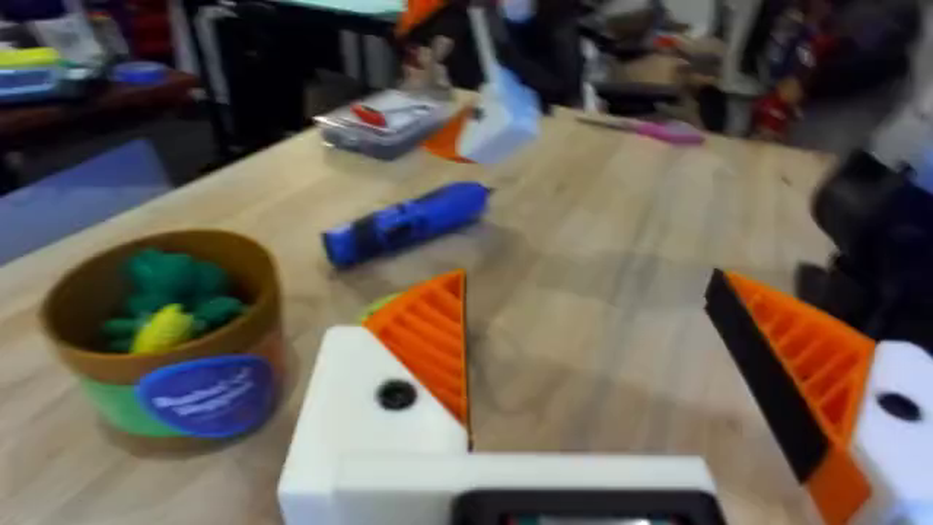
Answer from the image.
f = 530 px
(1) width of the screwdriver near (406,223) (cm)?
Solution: ~4.8 cm
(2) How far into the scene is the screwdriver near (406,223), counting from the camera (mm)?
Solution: ~545 mm
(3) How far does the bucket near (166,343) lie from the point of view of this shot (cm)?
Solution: ~30.4 cm
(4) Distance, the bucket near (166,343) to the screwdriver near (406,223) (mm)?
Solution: ~280 mm
